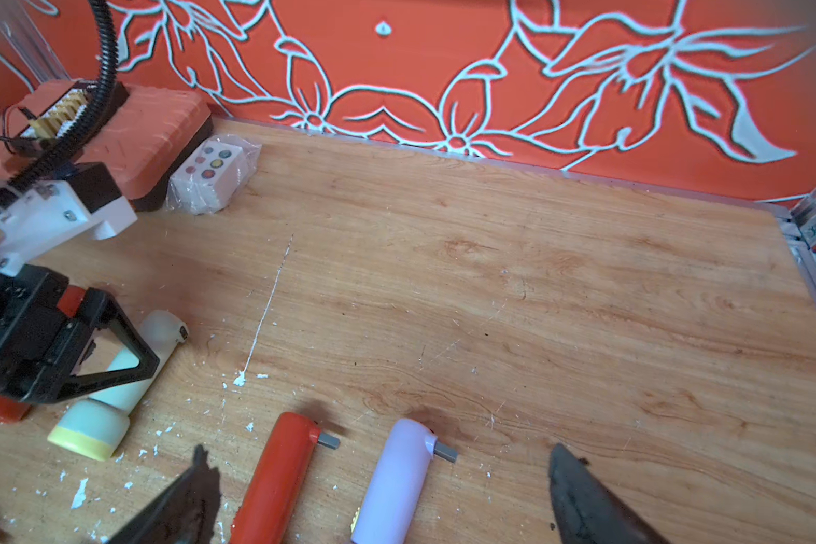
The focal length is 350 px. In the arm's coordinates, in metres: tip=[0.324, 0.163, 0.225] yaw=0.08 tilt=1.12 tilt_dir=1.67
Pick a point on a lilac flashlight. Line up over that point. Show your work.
Lilac flashlight: pixel (391, 493)
Spot straight below the gripper: (390, 533)
Offset right in the picture: about 0.001 m
Offset up in the picture: about 0.022 m
Picture right, in the arm's axes = (cos(yaw), sin(yaw)) = (cos(0.08), sin(0.08)) = (0.997, 0.080)
Picture up, in the arm's axes = (-sin(yaw), cos(yaw)) = (-0.080, 0.997)
Move = offset right * picture right + offset up * picture up = 0.001 * (0.997, 0.080) + 0.022 * (-0.080, 0.997) = (-0.001, 0.022) m
New position = tip + move = (0.324, 0.163) + (-0.001, 0.022) = (0.323, 0.185) m
Distance to move = sqrt((-0.001)^2 + 0.022^2) = 0.022 m
Lined up to begin with (within 0.02 m)? 0.022 >= 0.02, so no
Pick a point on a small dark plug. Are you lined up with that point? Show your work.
Small dark plug: pixel (182, 330)
Spot straight below the gripper: (390, 533)
Offset right in the picture: about -0.208 m
Offset up in the picture: about 0.156 m
Picture right, in the arm's axes = (cos(yaw), sin(yaw)) = (cos(0.08), sin(0.08)) = (0.997, 0.080)
Picture up, in the arm's axes = (-sin(yaw), cos(yaw)) = (-0.080, 0.997)
Move = offset right * picture right + offset up * picture up = -0.208 * (0.997, 0.080) + 0.156 * (-0.080, 0.997) = (-0.220, 0.139) m
New position = tip + move = (0.324, 0.163) + (-0.220, 0.139) = (0.104, 0.302) m
Distance to move = sqrt((-0.220)^2 + 0.139^2) = 0.260 m
Lined up (within 0.02 m)? 0.260 >= 0.02, so no
